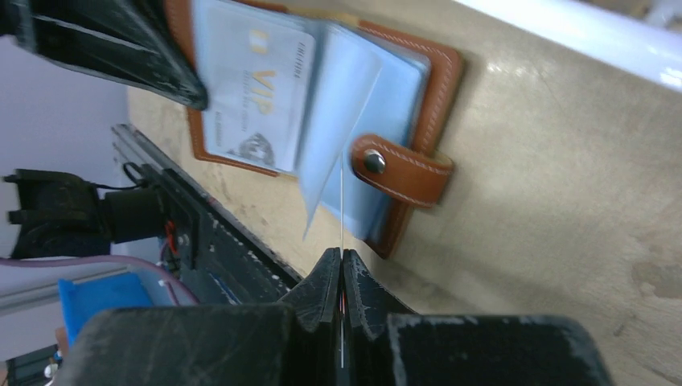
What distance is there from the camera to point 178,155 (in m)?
0.411

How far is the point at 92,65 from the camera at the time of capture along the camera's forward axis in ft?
0.590

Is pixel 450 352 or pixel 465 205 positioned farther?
pixel 465 205

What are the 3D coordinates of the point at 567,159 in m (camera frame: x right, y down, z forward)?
(0.075, -0.013, 0.118)

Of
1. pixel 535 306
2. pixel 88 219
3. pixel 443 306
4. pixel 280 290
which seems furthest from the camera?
pixel 88 219

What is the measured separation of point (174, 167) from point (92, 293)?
1.035 ft

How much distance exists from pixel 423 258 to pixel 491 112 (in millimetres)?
74

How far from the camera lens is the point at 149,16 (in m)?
0.166

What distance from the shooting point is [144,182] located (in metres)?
0.467

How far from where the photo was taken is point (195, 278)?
15.91 inches

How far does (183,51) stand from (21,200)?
0.276m

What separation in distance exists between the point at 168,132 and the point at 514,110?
41.1 centimetres

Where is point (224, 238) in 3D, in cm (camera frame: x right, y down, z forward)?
(-11.8, 3.9, 33.5)

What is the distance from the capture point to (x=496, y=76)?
13.2 centimetres

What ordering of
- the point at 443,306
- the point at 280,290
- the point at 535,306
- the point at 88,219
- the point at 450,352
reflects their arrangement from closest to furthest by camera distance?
the point at 450,352 < the point at 535,306 < the point at 443,306 < the point at 280,290 < the point at 88,219

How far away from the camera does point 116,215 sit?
0.384m

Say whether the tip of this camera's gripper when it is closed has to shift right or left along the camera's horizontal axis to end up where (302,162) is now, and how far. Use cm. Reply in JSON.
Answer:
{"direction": "left", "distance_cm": 2.4}

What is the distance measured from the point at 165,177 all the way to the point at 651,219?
0.466m

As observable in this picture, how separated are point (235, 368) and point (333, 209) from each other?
6.11 inches

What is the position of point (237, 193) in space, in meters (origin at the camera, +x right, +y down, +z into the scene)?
(-0.097, -0.004, 0.308)

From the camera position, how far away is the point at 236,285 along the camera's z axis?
1.079 feet

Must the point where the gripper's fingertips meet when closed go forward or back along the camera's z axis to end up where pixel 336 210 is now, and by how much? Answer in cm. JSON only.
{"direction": "forward", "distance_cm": 3.5}

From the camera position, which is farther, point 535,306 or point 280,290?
point 280,290

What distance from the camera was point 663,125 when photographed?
9.9 centimetres

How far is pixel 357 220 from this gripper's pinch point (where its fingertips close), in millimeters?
32

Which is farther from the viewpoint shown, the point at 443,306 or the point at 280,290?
the point at 280,290

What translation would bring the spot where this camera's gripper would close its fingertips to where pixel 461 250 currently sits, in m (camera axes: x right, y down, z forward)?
(0.052, -0.003, 0.005)
